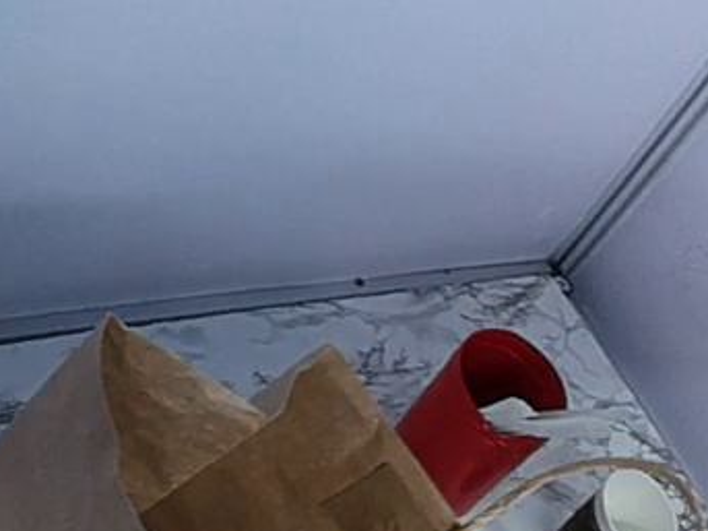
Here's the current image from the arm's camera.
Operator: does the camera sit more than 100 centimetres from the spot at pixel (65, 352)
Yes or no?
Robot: No
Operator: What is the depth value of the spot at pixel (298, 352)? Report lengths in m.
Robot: Around 0.676 metres
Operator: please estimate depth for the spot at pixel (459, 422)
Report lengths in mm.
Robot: Around 518 millimetres
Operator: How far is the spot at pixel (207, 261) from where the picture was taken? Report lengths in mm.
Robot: Around 660 millimetres
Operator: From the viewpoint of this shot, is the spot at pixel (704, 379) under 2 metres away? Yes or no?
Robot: Yes
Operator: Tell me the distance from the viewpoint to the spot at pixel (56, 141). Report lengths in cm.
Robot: Around 48.0 centimetres
